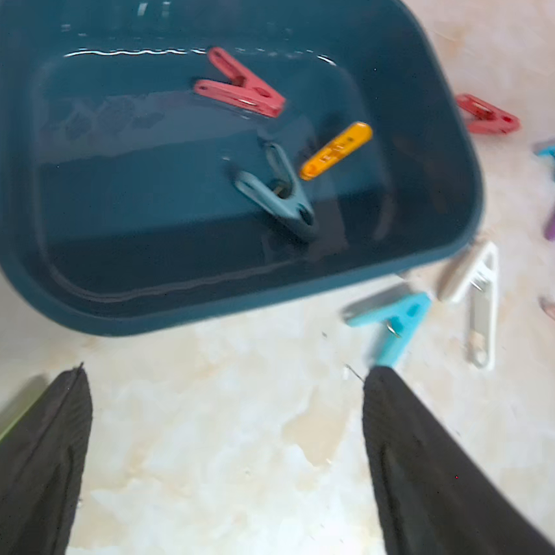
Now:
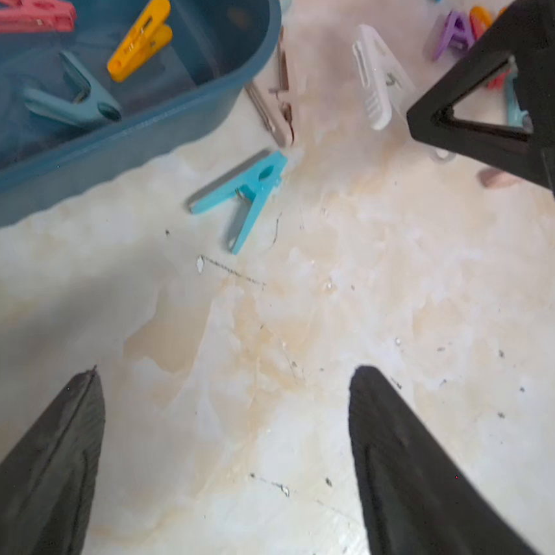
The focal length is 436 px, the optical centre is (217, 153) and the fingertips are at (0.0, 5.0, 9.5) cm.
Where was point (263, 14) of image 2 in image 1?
[469, 196]
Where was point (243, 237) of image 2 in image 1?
[384, 361]
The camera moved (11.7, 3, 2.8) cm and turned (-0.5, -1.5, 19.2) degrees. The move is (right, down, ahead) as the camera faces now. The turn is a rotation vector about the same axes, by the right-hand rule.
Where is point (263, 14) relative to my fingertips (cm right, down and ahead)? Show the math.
Match in image 1: (469, 196)
Lens distortion: small
Without the rotation = (469, 196) rotated by (0.5, 1.5, -19.2) degrees = (484, 104)
Disparity in x = 484 - 263 = 221 px
Pixels from centre = 484 - 217 = 267 px
Depth = (focal length · move right - pixels from centre · move ahead) / disparity = (436 · 11.7 - 267 · 2.8) / 221 = (5101.2 - 747.6) / 221 = 4353.6 / 221 = 19.7 cm
Right of the camera ≈ 2.1 cm
Down from the camera ≈ -5.9 cm
From the fingertips = (right, down, depth) - fingertips = (2.1, -5.9, 19.7) - (0.0, 5.0, 9.5) = (2.1, -10.9, 10.2) cm
Is that point where the fingertips would close? no
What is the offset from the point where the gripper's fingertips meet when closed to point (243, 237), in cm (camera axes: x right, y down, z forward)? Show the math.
Match in image 1: (384, 361)
Lens distortion: small
Without the rotation = (384, 361) rotated by (0.5, 1.5, -19.2) degrees = (456, 290)
Disparity in x = 456 - 243 = 213 px
Pixels from centre = 456 - 217 = 239 px
Depth = (focal length · move right - pixels from centre · move ahead) / disparity = (436 · 11.7 - 239 · 2.8) / 213 = (5101.2 - 669.2) / 213 = 4432 / 213 = 20.8 cm
Right of the camera ≈ 1.2 cm
Down from the camera ≈ 3.7 cm
From the fingertips = (right, down, depth) - fingertips = (1.2, 3.7, 20.8) - (0.0, 5.0, 9.5) = (1.2, -1.3, 11.3) cm
Is that point where the fingertips would close? no
